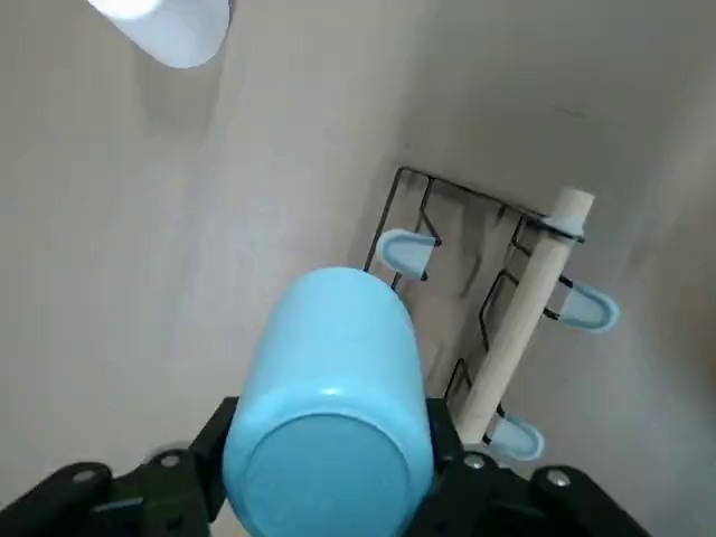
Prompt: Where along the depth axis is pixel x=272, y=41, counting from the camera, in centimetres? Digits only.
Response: 32.5

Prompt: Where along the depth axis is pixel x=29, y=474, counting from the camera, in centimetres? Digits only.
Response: 41.8

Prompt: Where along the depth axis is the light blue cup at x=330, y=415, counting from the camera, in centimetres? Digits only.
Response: 10.7

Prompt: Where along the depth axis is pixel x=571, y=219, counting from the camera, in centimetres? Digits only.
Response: 17.5

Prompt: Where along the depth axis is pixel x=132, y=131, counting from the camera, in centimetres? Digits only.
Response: 34.2

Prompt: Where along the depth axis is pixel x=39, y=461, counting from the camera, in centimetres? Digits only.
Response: 41.4

